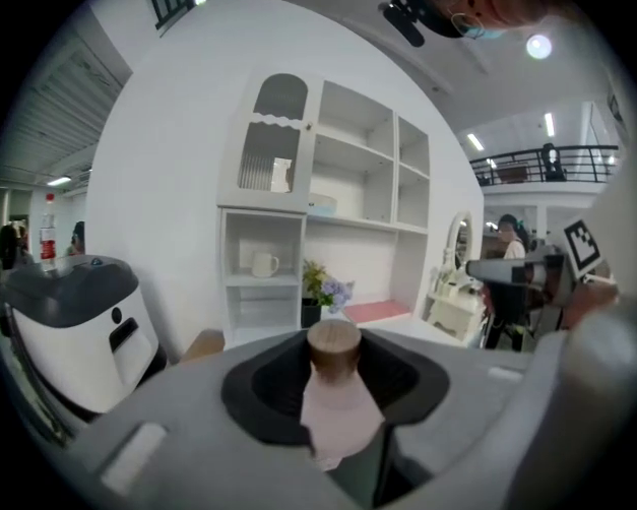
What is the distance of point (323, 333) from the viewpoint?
0.097 metres

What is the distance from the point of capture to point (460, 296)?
1.108 meters

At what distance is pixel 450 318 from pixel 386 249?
2.806 feet

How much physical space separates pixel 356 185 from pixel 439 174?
37.07 inches

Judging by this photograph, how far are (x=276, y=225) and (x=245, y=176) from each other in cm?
31.3

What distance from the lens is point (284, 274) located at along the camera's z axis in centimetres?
64.1

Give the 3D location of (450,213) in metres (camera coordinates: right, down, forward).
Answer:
(1.271, -0.403, 1.165)

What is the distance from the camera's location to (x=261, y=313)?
2.485 ft

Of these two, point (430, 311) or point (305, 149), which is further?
point (430, 311)

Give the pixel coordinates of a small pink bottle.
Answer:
(337, 398)

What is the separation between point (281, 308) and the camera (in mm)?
801

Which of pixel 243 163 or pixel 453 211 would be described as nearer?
pixel 243 163

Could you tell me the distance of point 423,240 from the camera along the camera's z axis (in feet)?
2.592

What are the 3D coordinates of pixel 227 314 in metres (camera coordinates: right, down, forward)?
(-0.336, 0.216, 0.496)

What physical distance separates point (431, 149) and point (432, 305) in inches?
53.03

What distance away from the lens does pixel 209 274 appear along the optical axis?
2.215 feet

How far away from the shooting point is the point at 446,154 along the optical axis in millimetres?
1057

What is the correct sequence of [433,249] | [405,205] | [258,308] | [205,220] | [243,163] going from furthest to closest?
[433,249], [405,205], [258,308], [205,220], [243,163]
